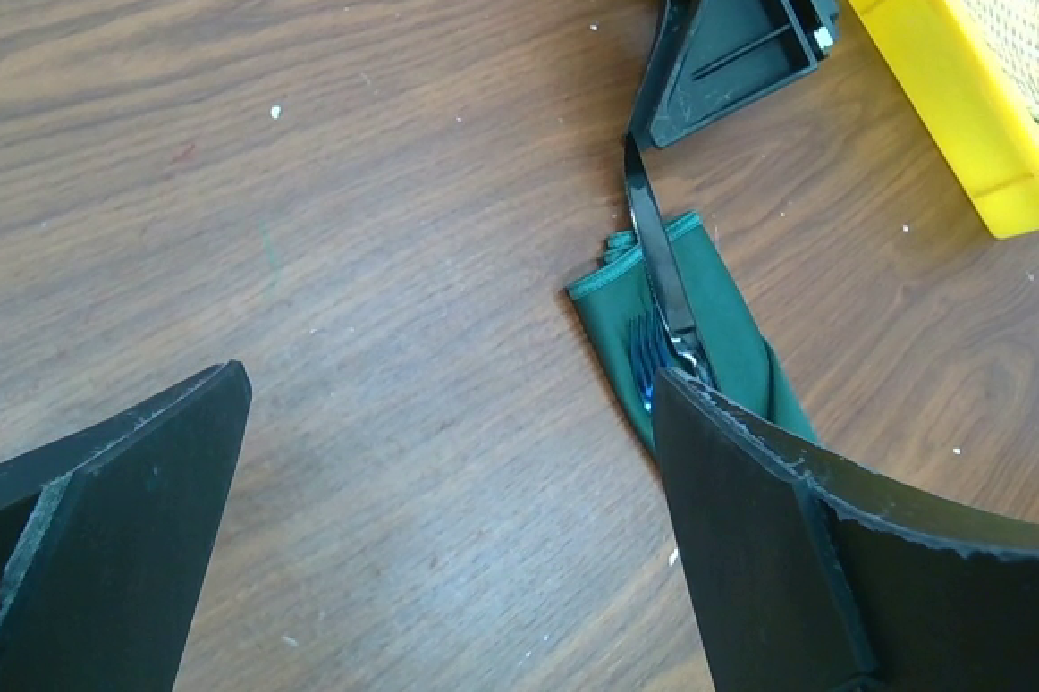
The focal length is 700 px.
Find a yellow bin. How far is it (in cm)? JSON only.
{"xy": [921, 25], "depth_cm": 45.8}
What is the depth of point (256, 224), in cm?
29.6
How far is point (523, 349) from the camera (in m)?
0.325
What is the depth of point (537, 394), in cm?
32.1
